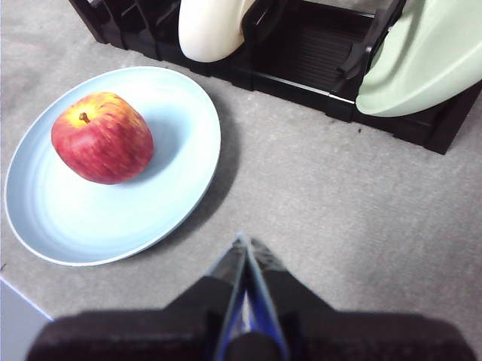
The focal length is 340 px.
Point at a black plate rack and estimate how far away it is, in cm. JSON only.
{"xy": [316, 61], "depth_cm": 33.5}
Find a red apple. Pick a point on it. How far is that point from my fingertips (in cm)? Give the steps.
Where the fingertips would meet: pixel (246, 244), depth ≈ 13.4 cm
Red apple: pixel (102, 137), depth ≈ 25.3 cm
Forward = object depth - fingertip depth = 25.3 - 13.4 = 11.9 cm
Right of the fingertips ≈ -10.7 cm
Down from the fingertips ≈ -5.7 cm
Total distance = sqrt(forward^2 + right^2 + down^2) = sqrt(11.9^2 + (-10.7)^2 + (-5.7)^2) = 17.0 cm
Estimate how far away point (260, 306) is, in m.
0.09
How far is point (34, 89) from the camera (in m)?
0.40
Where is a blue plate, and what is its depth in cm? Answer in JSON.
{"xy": [181, 144], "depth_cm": 31.8}
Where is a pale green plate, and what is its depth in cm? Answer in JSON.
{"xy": [425, 56], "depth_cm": 26.6}
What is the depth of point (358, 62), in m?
0.30
